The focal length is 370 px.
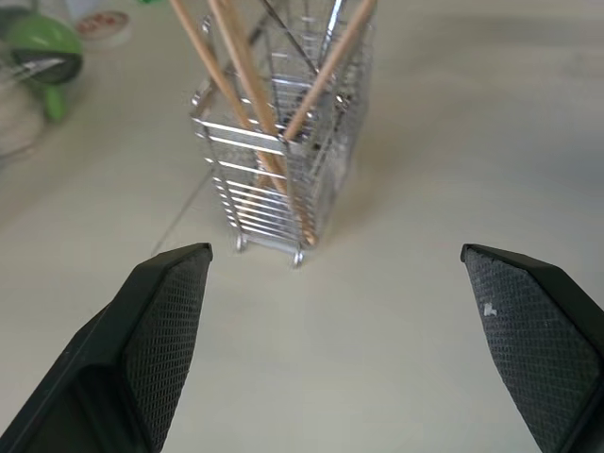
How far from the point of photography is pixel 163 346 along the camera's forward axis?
70 mm

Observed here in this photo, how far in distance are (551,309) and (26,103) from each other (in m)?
0.523

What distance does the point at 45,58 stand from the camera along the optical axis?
1.374 feet

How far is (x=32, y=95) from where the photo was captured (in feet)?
1.389

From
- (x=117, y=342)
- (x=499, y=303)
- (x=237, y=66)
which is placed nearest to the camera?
(x=117, y=342)

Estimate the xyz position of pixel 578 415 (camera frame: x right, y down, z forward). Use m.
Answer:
(0.046, 0.031, 0.061)

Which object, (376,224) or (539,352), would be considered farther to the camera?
(376,224)

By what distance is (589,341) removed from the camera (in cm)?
6.0

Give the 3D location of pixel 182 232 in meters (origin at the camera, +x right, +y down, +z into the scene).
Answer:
(-0.110, 0.003, 0.345)

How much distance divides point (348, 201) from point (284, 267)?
8.8 cm

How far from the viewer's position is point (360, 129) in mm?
394

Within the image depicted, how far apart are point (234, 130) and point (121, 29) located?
0.451 m

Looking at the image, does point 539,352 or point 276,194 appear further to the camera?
point 276,194

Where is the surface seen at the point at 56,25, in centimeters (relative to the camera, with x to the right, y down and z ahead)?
(-28.3, -23.6, 42.6)

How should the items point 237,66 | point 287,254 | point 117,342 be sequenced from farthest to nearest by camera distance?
point 287,254, point 237,66, point 117,342

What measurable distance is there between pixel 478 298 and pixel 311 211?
0.199 meters

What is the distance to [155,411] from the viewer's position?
67 mm

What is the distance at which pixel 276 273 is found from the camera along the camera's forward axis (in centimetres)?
31.2

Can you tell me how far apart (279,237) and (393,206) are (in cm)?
10.7

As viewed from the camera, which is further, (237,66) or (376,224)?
(376,224)

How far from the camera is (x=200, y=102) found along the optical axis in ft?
0.718

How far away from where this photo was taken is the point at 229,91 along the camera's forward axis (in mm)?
239

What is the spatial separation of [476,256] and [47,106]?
0.511 m
